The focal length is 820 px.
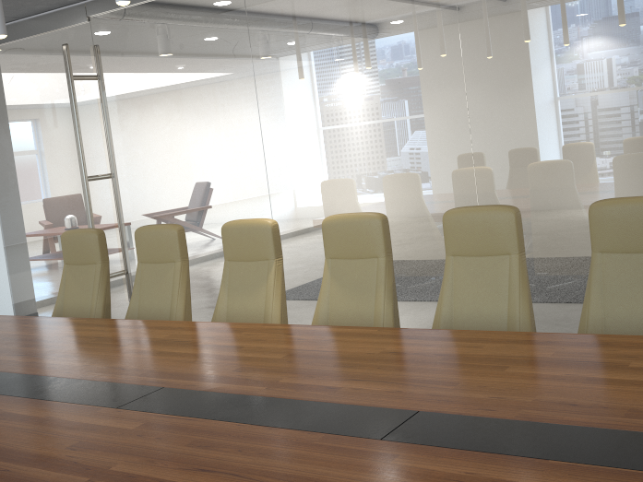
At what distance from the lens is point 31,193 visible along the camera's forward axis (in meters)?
9.20

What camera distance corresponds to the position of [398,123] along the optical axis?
6431 millimetres

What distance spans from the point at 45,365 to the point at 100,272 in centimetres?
189

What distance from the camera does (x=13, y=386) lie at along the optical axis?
385 cm

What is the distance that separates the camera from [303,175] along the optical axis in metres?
7.05

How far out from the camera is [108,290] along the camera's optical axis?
19.8 ft

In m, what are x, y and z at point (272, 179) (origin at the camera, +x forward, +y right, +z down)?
(7.25, -0.43, -0.55)

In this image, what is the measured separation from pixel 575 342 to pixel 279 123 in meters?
4.24

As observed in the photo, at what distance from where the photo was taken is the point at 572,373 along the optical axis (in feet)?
9.78

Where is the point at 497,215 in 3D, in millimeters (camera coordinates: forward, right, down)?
(4193, 911, -134)

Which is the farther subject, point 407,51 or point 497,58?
point 407,51

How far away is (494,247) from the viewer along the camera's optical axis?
4229 mm

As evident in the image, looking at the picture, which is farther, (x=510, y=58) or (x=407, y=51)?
(x=407, y=51)

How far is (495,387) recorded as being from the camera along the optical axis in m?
2.94

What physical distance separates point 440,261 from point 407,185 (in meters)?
0.65

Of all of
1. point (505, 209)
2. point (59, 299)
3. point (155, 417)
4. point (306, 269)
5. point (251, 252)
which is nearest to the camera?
point (155, 417)

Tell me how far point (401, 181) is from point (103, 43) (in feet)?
11.8

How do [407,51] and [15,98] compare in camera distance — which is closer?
[407,51]

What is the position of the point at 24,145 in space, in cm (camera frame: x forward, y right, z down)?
(913, -327, -106)

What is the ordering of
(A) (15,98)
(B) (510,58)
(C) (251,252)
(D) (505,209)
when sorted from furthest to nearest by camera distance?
1. (A) (15,98)
2. (B) (510,58)
3. (C) (251,252)
4. (D) (505,209)

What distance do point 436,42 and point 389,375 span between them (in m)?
3.57

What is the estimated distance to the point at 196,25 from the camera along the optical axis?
7.44m

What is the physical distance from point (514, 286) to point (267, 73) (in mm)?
3675
